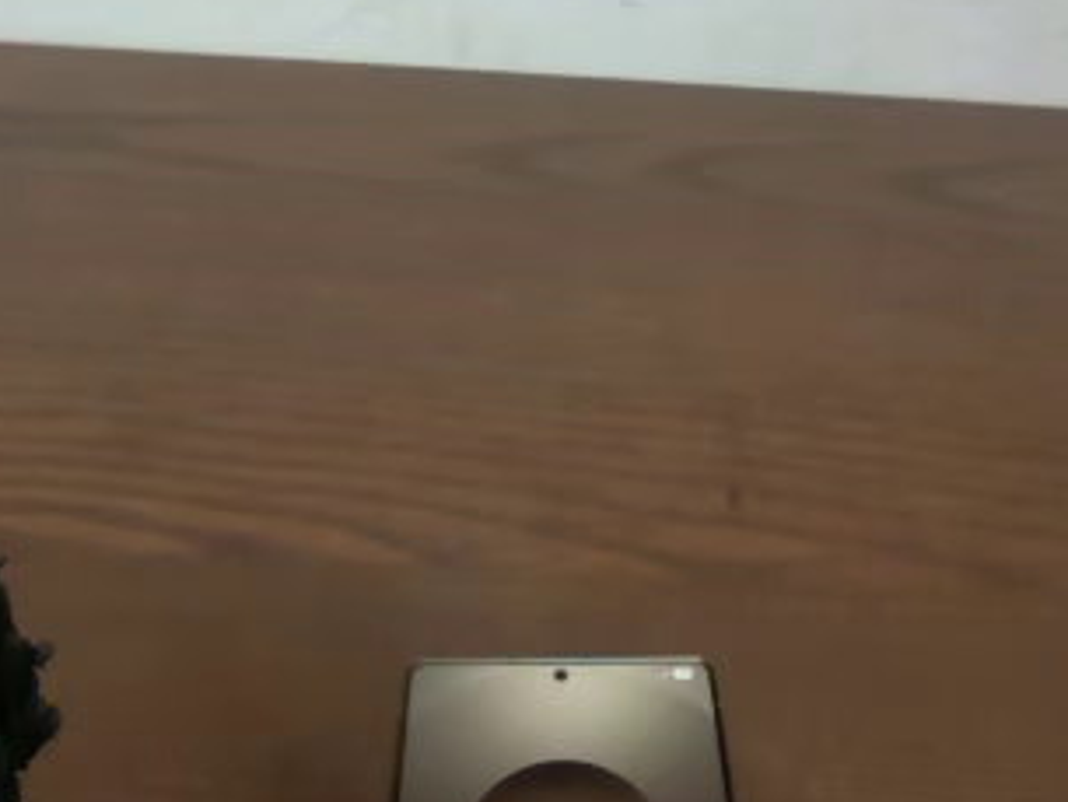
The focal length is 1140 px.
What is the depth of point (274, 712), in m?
0.276
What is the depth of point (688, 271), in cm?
46.0
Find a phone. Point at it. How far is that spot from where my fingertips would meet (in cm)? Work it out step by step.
Where the fingertips would meet: at (590, 649), depth ≈ 9.5 cm
Phone: at (565, 782), depth ≈ 26.5 cm
Ahead = object depth - fingertip depth = 26.5 - 9.5 = 17.0 cm
Right of the fingertips ≈ -0.7 cm
Down from the fingertips ≈ 9.1 cm
Distance = √(ahead² + right² + down²) = √(17.0² + (-0.7)² + 9.1²) = 19.3 cm
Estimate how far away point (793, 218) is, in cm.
50.4
